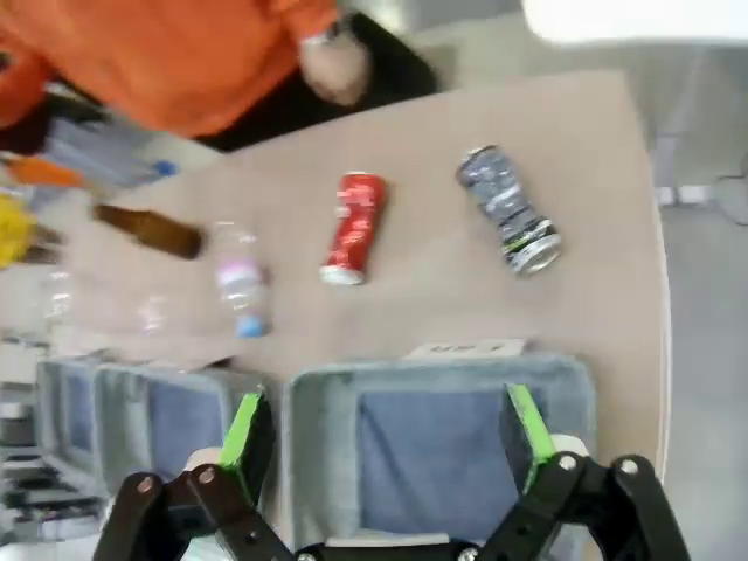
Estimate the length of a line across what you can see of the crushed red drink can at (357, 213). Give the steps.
Actual size ~ 13.1 cm
Endpoints: (341, 285), (367, 173)
Size in the image = sqrt((367 - 341)**2 + (285 - 173)**2) = 115 px
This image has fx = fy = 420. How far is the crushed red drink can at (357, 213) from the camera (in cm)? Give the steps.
Depth = focal length * actual size / size in the image = 420 * 13.1 / 115 = 47.8 cm
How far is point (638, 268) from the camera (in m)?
0.365
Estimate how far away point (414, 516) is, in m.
0.410
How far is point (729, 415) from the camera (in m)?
0.839
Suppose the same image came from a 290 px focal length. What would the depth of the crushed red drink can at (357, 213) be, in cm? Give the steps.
Depth = focal length * actual size / size in the image = 290 * 13.1 / 115 = 33.0 cm
